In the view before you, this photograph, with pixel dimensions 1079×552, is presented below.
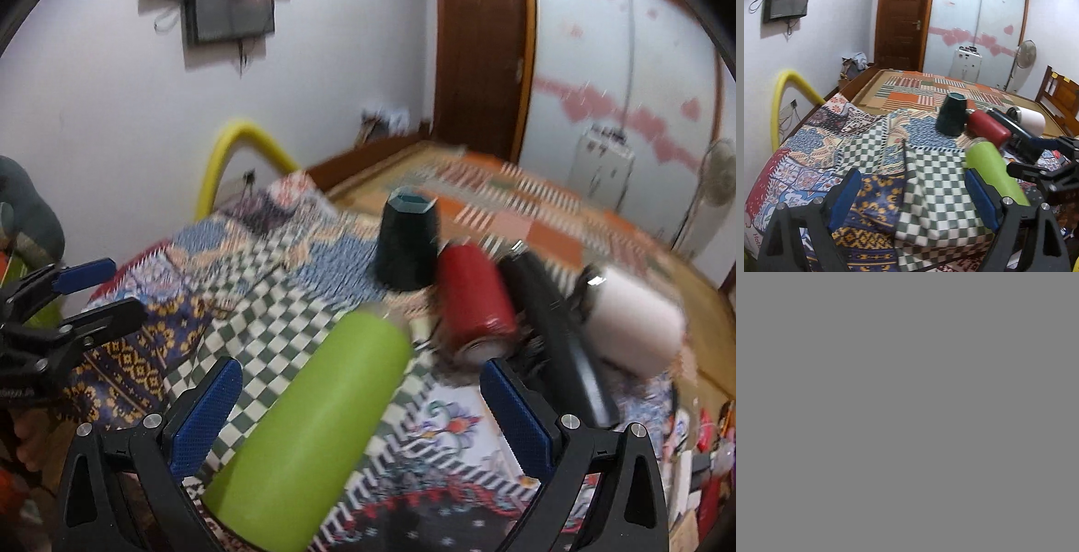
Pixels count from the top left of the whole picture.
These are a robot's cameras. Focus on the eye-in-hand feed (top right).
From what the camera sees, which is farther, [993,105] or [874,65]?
[874,65]

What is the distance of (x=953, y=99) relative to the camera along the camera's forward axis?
0.30 m

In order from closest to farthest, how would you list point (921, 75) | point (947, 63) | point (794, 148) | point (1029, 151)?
point (1029, 151), point (794, 148), point (921, 75), point (947, 63)

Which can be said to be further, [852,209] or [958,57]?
[958,57]

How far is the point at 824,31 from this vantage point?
0.98m

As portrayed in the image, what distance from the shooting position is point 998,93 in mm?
1233

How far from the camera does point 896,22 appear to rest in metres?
2.04

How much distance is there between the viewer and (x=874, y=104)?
78.0 centimetres

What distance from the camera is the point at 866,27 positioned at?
75.52 inches

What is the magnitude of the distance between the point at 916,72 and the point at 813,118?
1092mm

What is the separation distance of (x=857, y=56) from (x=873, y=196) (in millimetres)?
1879

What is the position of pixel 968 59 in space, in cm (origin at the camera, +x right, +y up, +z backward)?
(69.9, 93.7, -153.9)

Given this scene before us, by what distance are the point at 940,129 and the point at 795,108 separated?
1.20 m

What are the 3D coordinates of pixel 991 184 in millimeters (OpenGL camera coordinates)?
(116, -71, -185)

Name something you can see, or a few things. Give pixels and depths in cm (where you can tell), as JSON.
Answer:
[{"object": "yellow tube", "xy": [779, 95]}, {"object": "striped quilt", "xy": [937, 87], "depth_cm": 105.4}]

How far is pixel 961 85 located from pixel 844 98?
992 millimetres

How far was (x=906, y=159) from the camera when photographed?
0.24m

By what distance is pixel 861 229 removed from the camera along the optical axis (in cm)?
14.1
